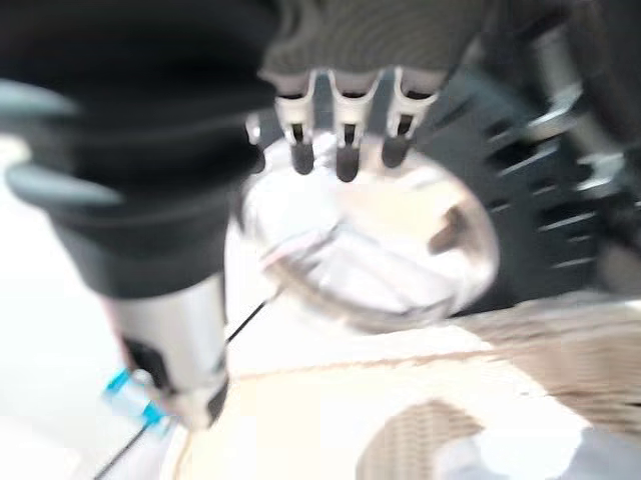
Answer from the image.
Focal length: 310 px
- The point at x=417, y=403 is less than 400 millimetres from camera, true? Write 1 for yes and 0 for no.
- 1
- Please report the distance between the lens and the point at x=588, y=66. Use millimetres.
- 155 millimetres
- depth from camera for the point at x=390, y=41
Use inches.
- 3 inches
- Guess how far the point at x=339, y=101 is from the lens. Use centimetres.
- 13 centimetres
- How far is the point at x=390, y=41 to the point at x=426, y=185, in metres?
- 0.18 metres
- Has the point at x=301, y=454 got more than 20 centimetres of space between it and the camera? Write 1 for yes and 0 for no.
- 1
